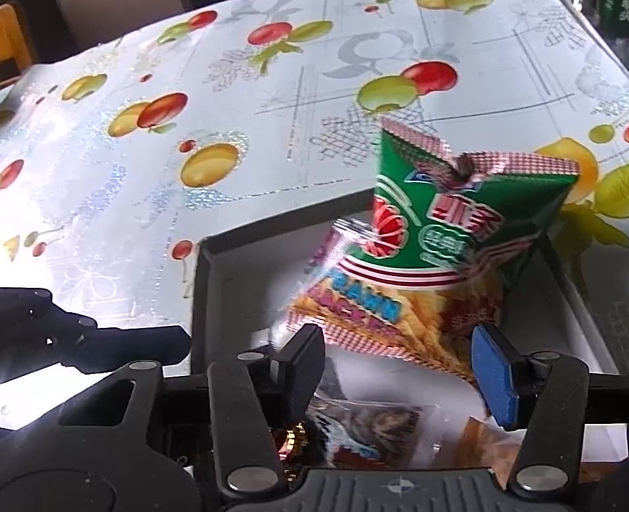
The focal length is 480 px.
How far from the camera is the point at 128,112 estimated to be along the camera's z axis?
0.507m

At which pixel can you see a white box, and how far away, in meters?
[202,284], 0.279 meters

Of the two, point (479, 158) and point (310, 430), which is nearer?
point (310, 430)

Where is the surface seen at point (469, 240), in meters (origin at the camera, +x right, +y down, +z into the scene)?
(0.063, -0.006, 0.193)

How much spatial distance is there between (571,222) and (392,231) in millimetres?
136

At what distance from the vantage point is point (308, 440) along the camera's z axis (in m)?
0.213

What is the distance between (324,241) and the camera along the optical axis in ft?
0.935

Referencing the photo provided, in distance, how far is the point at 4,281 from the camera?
0.392 metres

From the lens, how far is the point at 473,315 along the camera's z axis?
19.9cm

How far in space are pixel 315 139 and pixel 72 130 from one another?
33.5cm

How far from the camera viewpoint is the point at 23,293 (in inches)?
7.32

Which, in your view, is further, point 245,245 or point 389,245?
point 245,245

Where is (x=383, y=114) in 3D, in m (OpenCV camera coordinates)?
(0.054, -0.113, 0.378)

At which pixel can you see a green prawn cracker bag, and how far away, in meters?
[442,240], 0.195 meters

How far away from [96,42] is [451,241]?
1358 mm

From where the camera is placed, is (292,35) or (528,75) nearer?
(528,75)

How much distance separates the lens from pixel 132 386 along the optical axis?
0.280 ft

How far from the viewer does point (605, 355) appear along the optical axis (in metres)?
0.179

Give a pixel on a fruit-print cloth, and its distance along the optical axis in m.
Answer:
(284,81), 0.450 m

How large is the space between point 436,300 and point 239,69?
1.285ft
